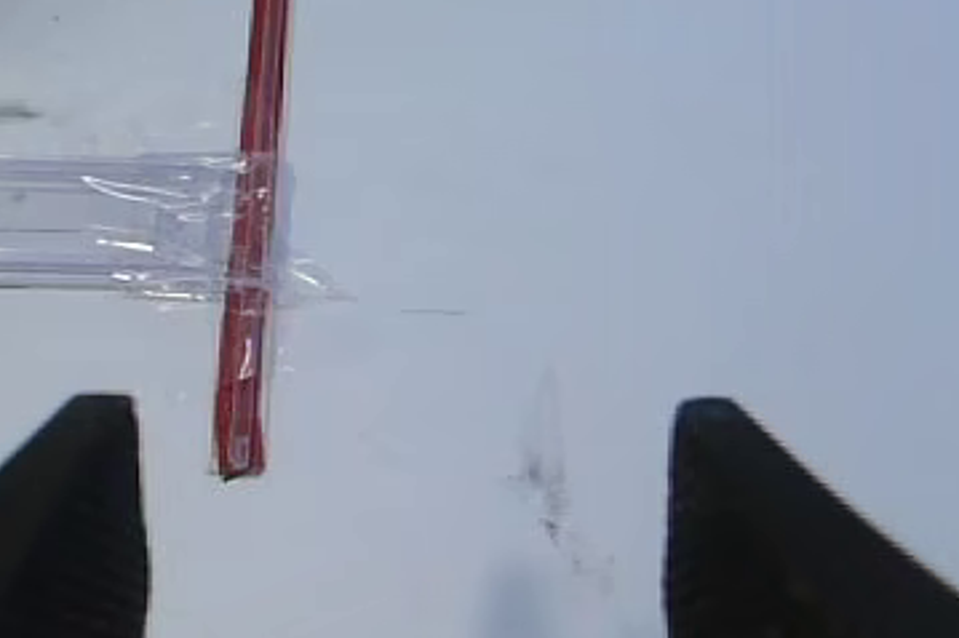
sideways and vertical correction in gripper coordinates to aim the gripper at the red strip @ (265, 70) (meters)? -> left 0.038, down 0.042
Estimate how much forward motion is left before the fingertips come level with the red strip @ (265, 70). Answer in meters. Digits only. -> 0.246
